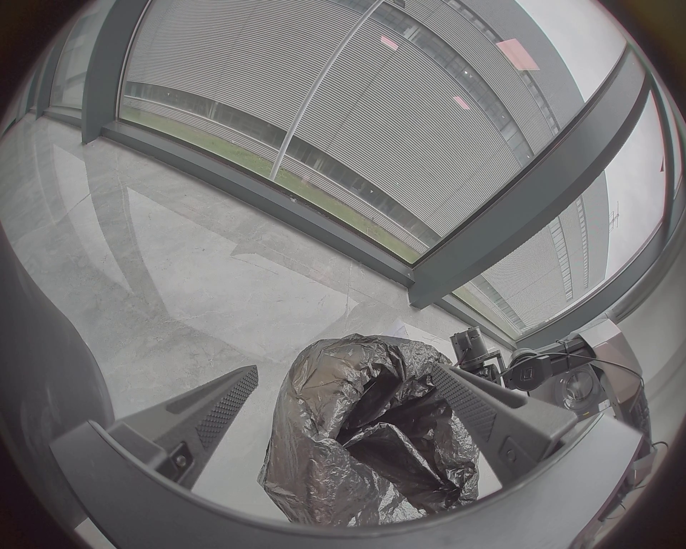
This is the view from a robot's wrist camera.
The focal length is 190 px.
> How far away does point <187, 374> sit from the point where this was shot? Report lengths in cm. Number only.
21.4
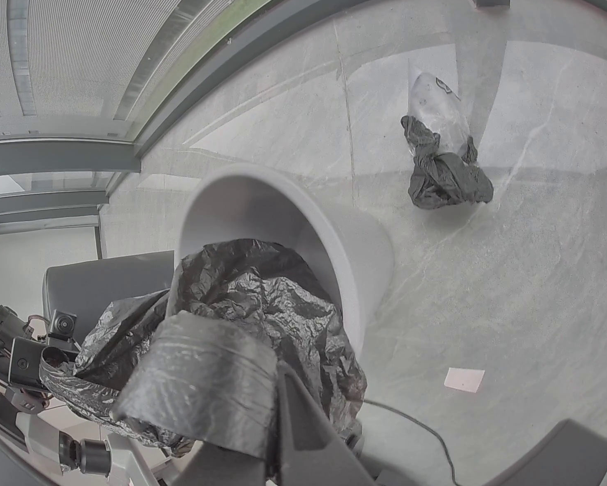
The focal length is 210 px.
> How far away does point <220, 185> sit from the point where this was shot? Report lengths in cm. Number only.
18.0
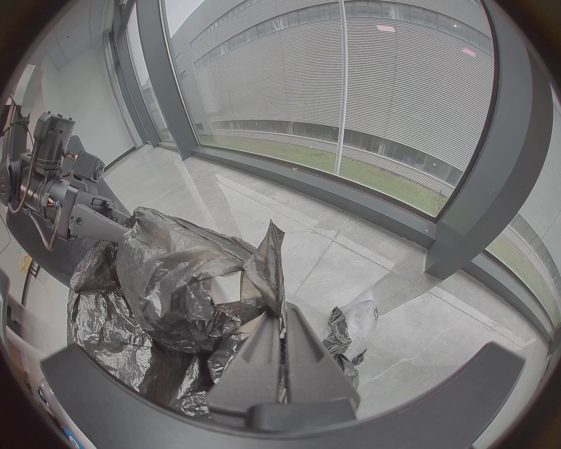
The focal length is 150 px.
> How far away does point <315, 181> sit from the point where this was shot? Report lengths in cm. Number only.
48.2
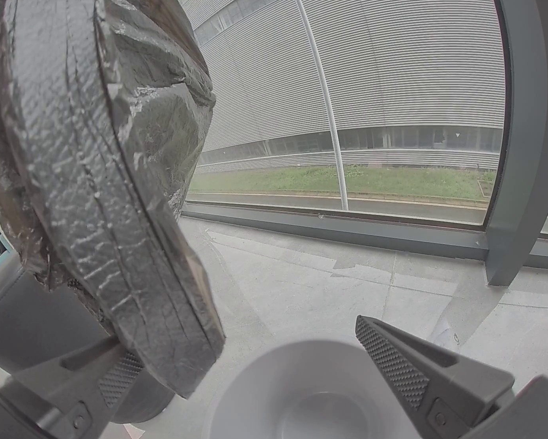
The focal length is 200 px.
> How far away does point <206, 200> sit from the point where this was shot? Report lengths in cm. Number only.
105.1
